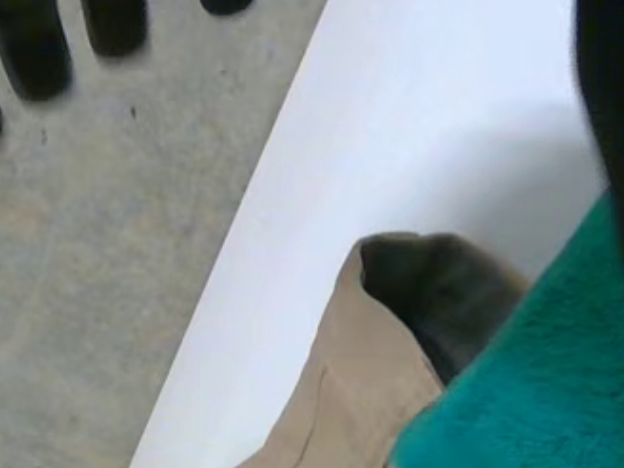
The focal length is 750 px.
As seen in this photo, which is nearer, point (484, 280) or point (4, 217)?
point (484, 280)

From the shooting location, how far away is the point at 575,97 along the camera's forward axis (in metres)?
0.236

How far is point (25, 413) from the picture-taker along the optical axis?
55.3 centimetres

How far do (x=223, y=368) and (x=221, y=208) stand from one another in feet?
0.506

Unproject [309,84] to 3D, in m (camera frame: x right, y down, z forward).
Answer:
(-0.003, -0.101, 0.518)

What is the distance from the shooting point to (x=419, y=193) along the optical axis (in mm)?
304

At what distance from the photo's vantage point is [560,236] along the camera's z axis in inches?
8.56

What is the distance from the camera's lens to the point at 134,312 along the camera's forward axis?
56.4 centimetres

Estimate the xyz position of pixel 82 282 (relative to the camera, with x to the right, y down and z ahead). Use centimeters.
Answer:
(-17.2, 3.6, 54.8)

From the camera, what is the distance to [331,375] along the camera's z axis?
0.237 metres

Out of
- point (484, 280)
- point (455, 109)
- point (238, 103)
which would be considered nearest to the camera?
point (484, 280)

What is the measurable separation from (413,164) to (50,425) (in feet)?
1.273

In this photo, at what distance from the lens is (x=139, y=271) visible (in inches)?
22.01

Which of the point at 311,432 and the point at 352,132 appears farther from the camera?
the point at 352,132

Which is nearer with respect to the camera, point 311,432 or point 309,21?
point 311,432

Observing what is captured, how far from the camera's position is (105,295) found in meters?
0.555

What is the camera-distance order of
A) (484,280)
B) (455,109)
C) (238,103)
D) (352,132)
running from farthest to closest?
(238,103) → (352,132) → (455,109) → (484,280)

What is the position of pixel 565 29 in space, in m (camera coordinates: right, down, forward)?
(0.082, -0.066, 0.257)

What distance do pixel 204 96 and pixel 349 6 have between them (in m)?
0.122

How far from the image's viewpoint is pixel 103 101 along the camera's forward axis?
52.8cm

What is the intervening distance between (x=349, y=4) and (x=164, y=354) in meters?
0.291

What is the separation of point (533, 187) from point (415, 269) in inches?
1.71

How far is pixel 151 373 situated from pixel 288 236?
0.212 meters
